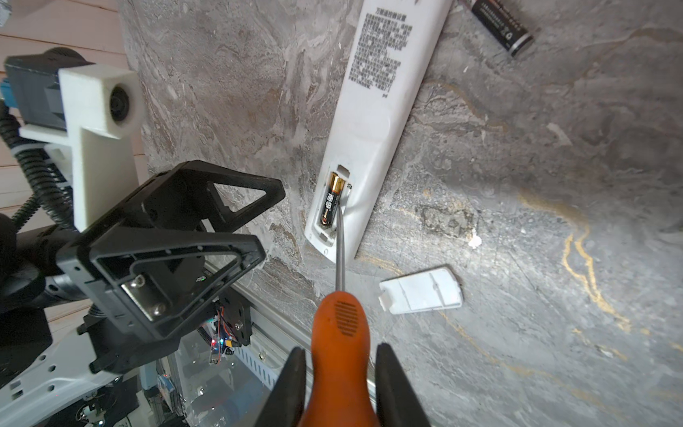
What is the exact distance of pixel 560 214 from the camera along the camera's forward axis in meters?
0.135

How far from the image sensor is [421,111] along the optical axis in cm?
16.7

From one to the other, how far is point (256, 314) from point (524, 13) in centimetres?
37.9

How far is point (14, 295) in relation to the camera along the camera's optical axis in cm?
17.5

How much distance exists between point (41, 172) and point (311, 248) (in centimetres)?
18.7

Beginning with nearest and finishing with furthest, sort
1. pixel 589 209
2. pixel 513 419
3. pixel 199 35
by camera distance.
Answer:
pixel 589 209 < pixel 513 419 < pixel 199 35

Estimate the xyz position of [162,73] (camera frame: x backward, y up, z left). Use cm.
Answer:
(-39.3, 19.5, 26.6)

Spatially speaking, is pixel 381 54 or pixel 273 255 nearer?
pixel 381 54

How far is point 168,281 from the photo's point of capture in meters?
0.160

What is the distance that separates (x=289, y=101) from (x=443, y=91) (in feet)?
0.440

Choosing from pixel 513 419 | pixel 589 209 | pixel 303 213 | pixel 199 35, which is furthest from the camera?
pixel 199 35

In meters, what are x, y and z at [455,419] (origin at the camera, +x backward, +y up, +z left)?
(-0.202, -0.140, -0.083)

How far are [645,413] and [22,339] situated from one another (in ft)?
1.253

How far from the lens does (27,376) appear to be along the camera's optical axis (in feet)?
0.930

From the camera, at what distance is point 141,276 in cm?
14.8

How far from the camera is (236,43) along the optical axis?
0.264 m

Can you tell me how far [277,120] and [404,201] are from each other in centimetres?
14.2

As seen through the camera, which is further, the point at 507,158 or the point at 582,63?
the point at 507,158

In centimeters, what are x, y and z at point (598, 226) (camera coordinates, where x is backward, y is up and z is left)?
(-12.7, -0.5, -11.8)

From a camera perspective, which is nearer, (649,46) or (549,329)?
(649,46)

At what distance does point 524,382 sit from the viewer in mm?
165

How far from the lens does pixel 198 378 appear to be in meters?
0.614

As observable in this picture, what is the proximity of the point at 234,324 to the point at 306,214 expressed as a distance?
0.235m
